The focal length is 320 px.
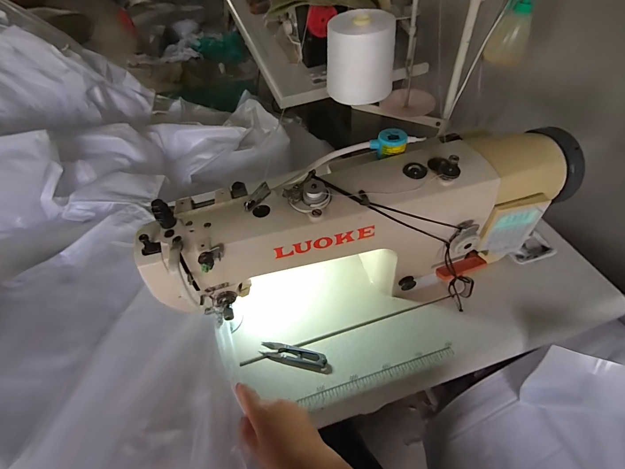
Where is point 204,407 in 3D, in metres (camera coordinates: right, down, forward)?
(-0.147, 0.235, 0.438)

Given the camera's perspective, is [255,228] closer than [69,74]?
Yes

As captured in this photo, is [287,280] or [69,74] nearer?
[287,280]

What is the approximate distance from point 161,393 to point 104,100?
1182mm

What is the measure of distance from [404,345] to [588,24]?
0.741m

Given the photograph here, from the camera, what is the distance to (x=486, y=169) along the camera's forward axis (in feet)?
1.339

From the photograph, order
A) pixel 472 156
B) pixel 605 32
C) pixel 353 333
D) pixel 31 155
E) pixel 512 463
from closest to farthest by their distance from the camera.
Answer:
pixel 472 156 → pixel 353 333 → pixel 512 463 → pixel 605 32 → pixel 31 155

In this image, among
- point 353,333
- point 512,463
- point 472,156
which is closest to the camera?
point 472,156

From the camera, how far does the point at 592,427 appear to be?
52.4 cm

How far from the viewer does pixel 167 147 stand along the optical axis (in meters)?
1.048

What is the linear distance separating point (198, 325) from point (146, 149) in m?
0.642

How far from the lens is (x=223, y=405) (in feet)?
1.451

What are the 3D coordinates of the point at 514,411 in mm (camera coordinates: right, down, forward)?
(371, 326, 594)

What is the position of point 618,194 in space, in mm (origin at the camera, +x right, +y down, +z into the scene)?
(919, -120, 969)

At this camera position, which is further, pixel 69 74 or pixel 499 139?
pixel 69 74

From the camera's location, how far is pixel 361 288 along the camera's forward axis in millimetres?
551

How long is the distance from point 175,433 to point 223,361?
4.09 inches

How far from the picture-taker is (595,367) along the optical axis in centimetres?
42.5

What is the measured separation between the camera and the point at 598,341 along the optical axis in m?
0.637

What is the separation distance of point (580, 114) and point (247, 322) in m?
0.831

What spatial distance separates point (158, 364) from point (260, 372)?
14.8cm

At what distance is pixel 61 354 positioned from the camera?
20.25 inches

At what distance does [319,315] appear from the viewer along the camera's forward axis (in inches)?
20.70
